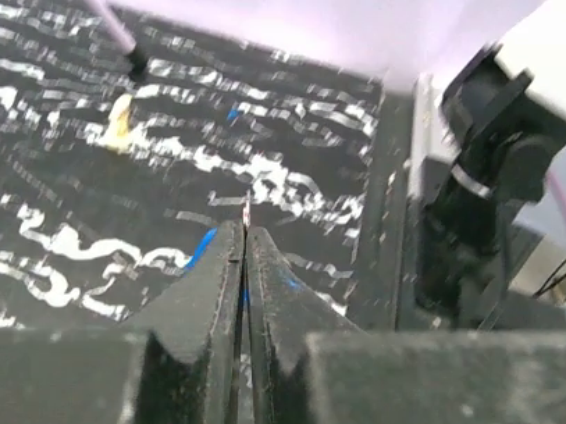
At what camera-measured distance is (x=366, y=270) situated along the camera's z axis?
16.69 inches

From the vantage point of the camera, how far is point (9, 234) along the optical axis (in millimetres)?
366

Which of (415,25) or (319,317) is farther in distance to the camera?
(415,25)

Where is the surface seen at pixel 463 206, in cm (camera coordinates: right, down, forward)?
(14.1, -0.5, 43.7)

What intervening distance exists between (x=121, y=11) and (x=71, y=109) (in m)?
0.244

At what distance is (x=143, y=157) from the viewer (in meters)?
0.460

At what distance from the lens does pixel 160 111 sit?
20.40 inches

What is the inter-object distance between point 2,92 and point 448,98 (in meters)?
0.394

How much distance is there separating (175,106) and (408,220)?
0.246m

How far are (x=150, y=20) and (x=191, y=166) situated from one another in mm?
297

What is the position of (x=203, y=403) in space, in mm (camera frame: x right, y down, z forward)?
(-7, 17, 49)

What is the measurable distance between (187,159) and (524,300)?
295 millimetres

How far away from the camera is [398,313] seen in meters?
0.402

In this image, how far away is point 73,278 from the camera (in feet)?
1.152

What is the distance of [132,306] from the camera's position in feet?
1.137

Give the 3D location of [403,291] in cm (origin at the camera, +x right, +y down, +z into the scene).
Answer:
(9.0, 5.9, 41.8)

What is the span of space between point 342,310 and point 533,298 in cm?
16.3

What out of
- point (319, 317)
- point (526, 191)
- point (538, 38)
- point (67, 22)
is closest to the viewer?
point (319, 317)

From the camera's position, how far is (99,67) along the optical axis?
55.5cm

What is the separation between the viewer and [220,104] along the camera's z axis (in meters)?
0.551

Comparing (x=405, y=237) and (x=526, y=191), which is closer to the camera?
(x=526, y=191)

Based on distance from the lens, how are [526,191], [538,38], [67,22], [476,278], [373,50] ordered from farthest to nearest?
[373,50] > [67,22] > [476,278] > [526,191] > [538,38]

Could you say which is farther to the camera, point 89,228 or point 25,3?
point 25,3
